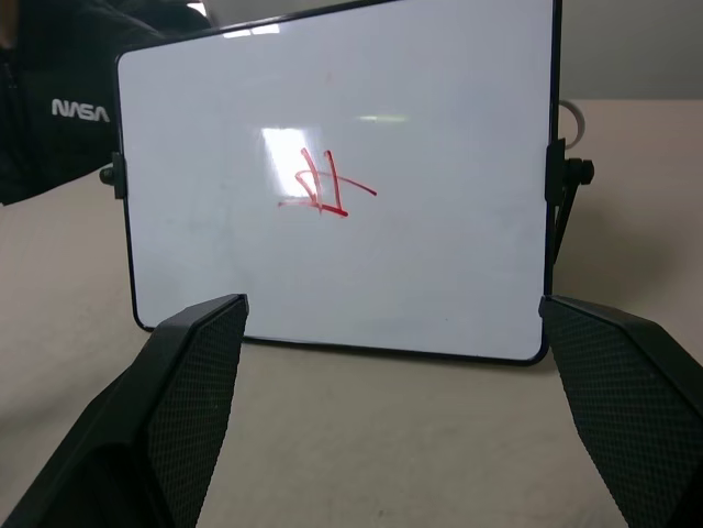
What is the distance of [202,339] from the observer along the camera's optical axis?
0.074m

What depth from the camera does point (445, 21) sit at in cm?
22.9

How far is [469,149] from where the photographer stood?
0.235 metres

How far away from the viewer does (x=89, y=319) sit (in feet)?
1.103

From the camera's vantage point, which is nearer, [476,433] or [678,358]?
[678,358]

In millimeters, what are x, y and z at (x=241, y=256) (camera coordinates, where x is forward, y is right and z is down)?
(285, -69, -4)

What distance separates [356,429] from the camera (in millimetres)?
224

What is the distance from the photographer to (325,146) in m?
0.258

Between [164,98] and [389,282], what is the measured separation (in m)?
0.192

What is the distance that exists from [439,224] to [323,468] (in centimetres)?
14.1

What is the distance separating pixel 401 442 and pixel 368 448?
0.65 inches

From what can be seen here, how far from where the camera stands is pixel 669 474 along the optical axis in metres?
0.062

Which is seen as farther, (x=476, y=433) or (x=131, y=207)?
(x=131, y=207)

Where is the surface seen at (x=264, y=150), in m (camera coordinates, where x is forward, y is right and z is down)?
(0.269, -0.051, -0.071)

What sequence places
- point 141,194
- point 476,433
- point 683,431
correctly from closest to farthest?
point 683,431, point 476,433, point 141,194

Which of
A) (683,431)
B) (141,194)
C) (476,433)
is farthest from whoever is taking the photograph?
(141,194)

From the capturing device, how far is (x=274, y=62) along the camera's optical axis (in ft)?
0.852

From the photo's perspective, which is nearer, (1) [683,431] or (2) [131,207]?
(1) [683,431]

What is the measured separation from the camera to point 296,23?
25.6 cm

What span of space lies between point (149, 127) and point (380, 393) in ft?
0.754

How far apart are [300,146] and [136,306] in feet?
0.552

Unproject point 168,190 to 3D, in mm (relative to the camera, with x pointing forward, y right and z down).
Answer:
(293, -120, -49)
